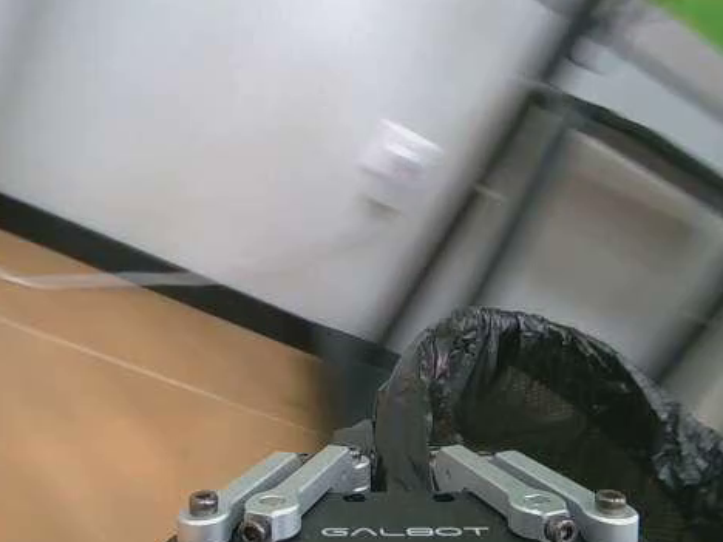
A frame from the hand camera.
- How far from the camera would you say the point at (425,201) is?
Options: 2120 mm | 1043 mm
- 1043 mm
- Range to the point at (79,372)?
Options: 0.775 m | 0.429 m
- 0.775 m
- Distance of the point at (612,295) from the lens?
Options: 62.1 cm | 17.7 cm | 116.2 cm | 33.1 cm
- 116.2 cm
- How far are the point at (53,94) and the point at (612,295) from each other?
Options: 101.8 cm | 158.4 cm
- 101.8 cm
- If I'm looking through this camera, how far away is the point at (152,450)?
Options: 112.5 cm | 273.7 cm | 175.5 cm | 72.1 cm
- 72.1 cm
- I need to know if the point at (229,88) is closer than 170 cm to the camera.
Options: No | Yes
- Yes
